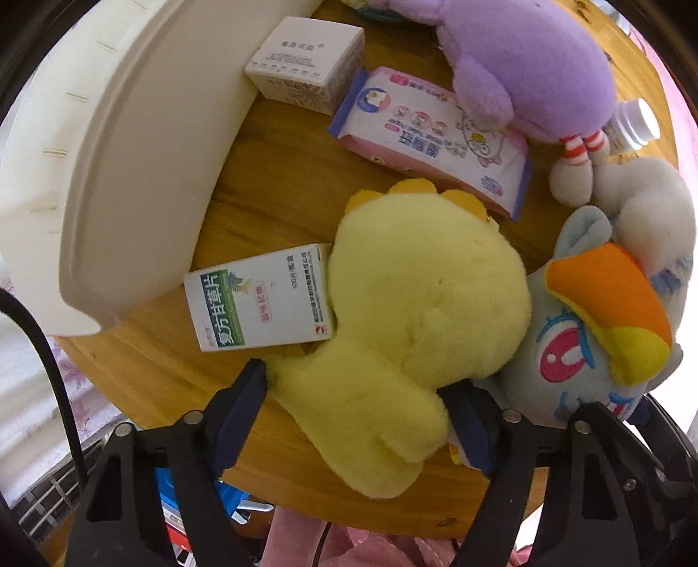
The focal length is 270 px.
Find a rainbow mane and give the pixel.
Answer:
[618, 294]

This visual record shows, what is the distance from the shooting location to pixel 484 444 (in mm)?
70

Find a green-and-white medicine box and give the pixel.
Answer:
(262, 300)

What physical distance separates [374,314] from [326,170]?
96 mm

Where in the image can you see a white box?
(305,61)

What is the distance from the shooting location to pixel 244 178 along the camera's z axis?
0.468ft

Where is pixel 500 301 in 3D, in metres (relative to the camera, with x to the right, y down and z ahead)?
(0.052, 0.004, 0.084)

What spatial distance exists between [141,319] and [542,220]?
0.286 metres

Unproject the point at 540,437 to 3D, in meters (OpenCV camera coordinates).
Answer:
(0.063, 0.048, 0.063)

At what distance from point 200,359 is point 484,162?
8.60 inches

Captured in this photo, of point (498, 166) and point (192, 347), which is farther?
point (192, 347)

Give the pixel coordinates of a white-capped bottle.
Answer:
(632, 122)

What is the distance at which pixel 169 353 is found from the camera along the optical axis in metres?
0.161

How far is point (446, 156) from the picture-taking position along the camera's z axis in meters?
0.115

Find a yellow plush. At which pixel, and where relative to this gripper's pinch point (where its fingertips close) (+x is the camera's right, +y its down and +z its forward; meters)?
(414, 314), offset (0.022, -0.027, -0.040)

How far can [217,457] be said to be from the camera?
0.205 feet

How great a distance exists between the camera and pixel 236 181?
0.468 feet

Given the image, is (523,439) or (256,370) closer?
(523,439)

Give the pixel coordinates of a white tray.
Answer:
(122, 152)

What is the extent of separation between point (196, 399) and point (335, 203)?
0.579ft

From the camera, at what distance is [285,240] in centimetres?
15.1

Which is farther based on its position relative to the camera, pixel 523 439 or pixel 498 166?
pixel 498 166

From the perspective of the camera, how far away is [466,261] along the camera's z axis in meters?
0.084
